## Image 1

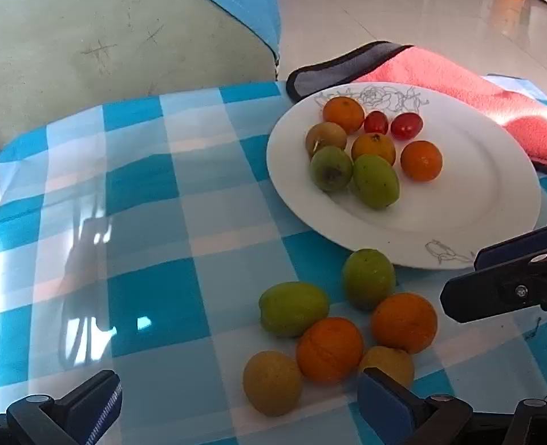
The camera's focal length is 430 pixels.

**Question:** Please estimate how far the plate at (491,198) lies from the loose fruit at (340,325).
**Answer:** 0.162 m.

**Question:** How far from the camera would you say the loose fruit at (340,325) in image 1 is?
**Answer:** 0.195 m.

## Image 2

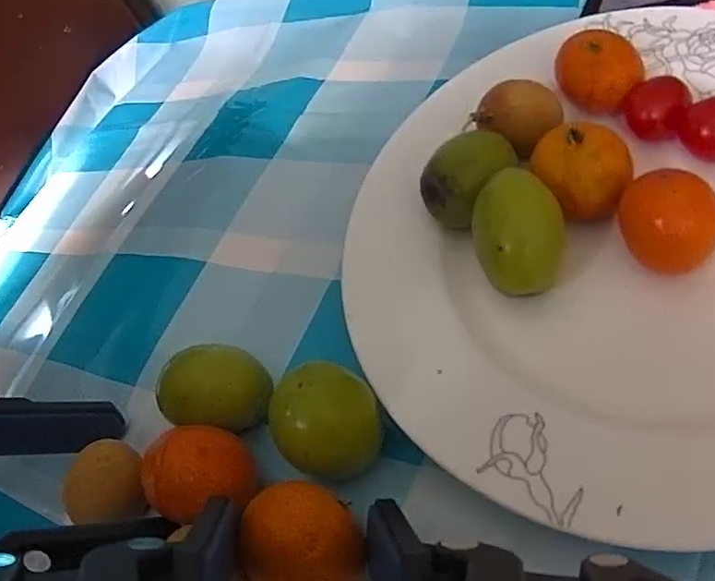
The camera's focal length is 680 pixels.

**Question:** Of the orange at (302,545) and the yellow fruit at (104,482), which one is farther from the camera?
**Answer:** The yellow fruit.

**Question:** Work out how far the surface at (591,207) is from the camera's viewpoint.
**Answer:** 0.188 m.

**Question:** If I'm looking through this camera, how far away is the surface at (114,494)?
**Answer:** 0.187 m.

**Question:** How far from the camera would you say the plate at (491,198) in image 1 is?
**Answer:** 0.275 m.

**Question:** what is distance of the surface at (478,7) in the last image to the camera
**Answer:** 0.313 m.

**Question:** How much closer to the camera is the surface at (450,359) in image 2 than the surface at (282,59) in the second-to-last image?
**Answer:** 0.944 m.

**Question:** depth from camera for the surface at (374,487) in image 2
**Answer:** 0.179 m.

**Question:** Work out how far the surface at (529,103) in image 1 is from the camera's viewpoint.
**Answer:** 0.323 m.

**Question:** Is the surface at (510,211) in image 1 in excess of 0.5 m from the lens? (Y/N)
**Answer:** N.

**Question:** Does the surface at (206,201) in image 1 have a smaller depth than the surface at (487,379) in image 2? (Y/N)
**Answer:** N.

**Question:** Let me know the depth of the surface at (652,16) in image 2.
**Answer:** 0.236 m.

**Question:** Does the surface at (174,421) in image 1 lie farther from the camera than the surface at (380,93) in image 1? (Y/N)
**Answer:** N.

